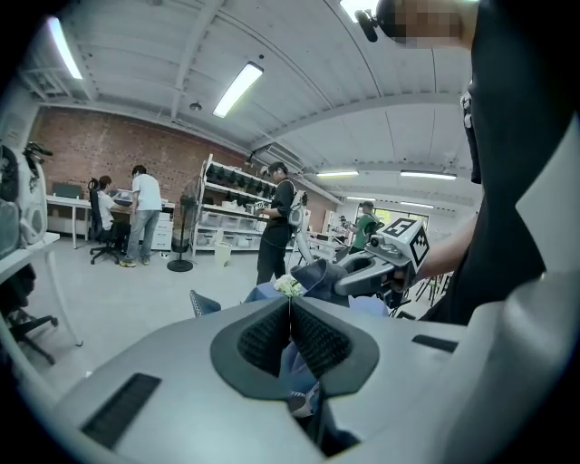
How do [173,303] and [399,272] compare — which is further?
[173,303]

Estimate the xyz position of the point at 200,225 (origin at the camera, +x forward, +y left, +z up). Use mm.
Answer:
(2442, 1756, 93)

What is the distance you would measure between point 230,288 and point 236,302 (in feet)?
1.03

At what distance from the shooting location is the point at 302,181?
4.80 m

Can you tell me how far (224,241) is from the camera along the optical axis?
292.9cm

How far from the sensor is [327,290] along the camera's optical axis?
0.18 meters

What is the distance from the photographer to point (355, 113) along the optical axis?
1567 mm

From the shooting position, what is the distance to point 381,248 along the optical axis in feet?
0.70

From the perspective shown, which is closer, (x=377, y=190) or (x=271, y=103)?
(x=271, y=103)

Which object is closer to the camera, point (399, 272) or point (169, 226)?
point (399, 272)

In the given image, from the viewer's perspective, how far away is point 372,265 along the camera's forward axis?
0.634ft

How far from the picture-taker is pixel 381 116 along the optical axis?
157.2 cm

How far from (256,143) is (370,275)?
3858mm

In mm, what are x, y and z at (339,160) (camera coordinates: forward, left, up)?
(3466, -1388, 1927)

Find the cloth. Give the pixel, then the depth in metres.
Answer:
[314, 271], 0.193 metres

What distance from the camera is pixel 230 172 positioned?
2.69 meters

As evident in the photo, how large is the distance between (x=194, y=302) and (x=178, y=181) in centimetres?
334.0

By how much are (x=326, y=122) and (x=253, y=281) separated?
3110 millimetres
